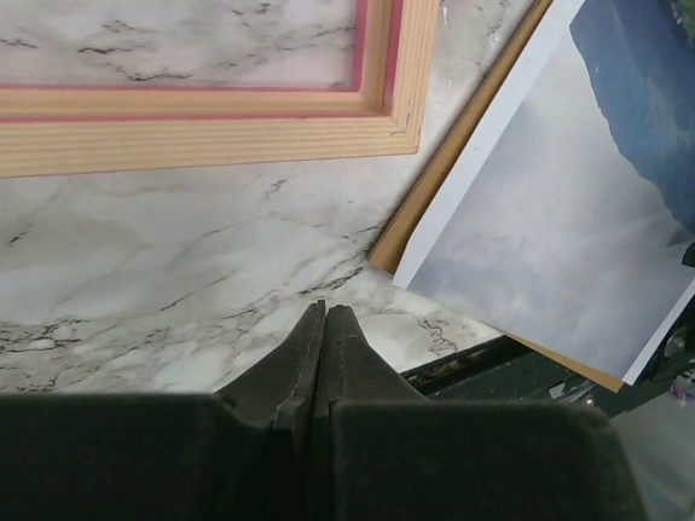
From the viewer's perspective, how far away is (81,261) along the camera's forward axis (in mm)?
155

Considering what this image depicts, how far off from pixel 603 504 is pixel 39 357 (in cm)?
18.1

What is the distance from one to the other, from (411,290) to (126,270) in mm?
123

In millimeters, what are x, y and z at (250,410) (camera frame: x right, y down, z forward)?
(-14, 22, 71)

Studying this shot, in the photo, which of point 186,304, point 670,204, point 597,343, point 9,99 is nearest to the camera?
point 9,99

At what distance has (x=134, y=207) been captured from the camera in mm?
155

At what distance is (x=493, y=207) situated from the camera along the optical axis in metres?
0.226

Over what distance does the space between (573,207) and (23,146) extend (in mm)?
246

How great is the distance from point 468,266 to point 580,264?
0.302 feet

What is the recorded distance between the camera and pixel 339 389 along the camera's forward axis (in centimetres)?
8.1

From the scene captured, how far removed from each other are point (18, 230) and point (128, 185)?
34 millimetres

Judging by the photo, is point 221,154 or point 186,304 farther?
point 186,304

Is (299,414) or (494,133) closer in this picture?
(299,414)

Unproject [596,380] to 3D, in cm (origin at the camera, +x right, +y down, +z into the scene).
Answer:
(19.2, 9.2, 36.1)

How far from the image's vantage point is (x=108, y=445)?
0.104 ft

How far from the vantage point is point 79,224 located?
150mm

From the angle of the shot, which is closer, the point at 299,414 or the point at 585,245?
the point at 299,414

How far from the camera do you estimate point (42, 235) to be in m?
0.146

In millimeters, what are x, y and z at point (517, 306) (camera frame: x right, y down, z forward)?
(97, 26, 269)

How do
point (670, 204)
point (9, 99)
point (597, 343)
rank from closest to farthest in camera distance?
point (9, 99) < point (670, 204) < point (597, 343)

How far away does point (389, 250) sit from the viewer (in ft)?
0.685

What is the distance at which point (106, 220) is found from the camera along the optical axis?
0.502ft

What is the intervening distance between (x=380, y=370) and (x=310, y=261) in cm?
11.0
